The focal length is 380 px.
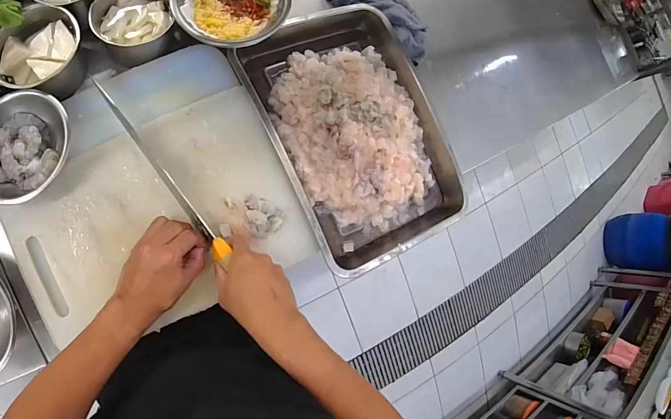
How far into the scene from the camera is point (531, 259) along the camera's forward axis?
2202mm

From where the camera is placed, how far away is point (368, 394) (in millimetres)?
357

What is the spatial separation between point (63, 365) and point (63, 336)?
0.131 metres

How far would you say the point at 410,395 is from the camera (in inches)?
66.35

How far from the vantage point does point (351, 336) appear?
1594mm

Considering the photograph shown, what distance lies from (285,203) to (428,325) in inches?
70.66

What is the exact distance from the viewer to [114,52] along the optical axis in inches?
17.92

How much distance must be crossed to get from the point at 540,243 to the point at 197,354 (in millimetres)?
2364

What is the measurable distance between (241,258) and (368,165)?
23.6cm

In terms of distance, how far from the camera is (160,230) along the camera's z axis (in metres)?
0.407

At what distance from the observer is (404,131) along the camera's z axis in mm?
616

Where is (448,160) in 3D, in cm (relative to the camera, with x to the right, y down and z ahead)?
(20.4, -8.9, 65.2)

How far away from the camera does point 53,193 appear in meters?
0.398

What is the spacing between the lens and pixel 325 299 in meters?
1.678

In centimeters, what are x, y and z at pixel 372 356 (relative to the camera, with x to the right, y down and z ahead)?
(22.3, 74.8, 190.6)

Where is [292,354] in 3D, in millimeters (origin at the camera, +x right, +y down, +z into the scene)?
(-39, 146, 366)

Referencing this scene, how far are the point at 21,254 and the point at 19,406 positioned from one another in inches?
8.91
